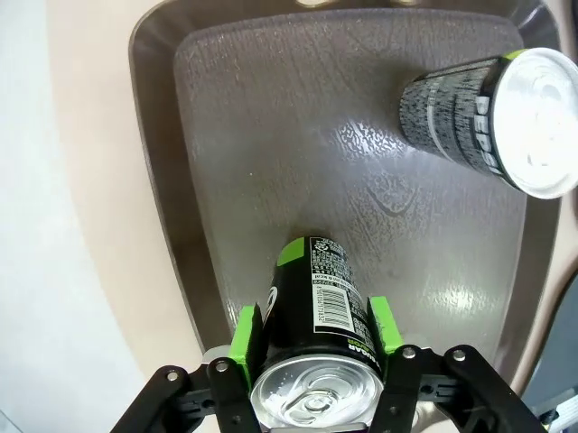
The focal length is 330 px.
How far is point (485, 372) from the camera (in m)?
0.083
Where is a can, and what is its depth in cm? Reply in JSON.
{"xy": [320, 381], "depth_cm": 10.2}
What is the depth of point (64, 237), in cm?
23.0
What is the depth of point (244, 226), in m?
0.222
